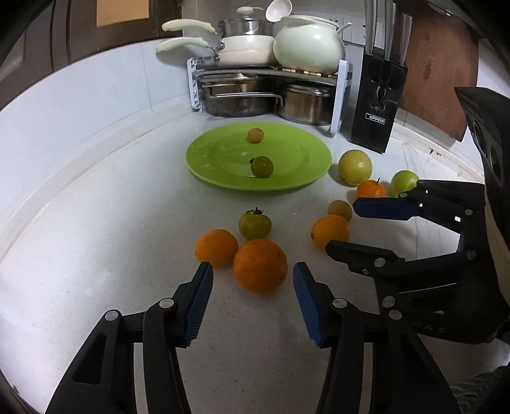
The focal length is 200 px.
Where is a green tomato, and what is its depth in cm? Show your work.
Position in the image: (255, 224)
Opposite edges: (242, 235), (267, 216)
Size in pixels = sqrt((267 - 242)^2 + (235 - 216)^2) = 31 px
Real size ≈ 2.9 cm
Distance = focal length * real size / size in pixels = 200 * 2.9 / 31 = 18.7 cm
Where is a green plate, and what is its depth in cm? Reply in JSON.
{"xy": [207, 159], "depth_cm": 27.3}
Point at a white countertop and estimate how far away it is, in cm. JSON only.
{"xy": [95, 191], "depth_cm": 25.1}
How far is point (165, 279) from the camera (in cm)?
15.6
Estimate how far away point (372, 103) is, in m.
0.286
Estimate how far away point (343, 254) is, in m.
0.126
